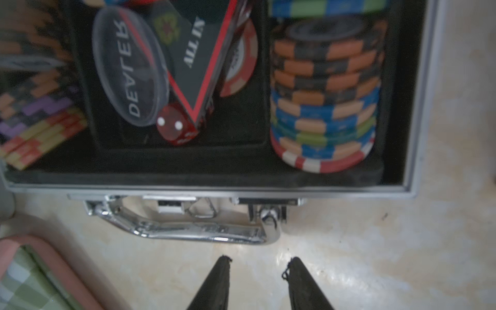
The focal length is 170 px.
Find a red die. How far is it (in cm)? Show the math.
Location: (172, 126)
Endpoints: (161, 135), (187, 116)
Span in the image = √((187 − 161)² + (135 − 116)²) = 32 px
Actual span ≈ 1.7 cm
Distance = focal length × actual span ÷ span in the image = 170 × 1.7 ÷ 32 = 9.0 cm
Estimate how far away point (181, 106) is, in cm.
8.7
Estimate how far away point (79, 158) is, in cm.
9.8
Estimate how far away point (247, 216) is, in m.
0.109
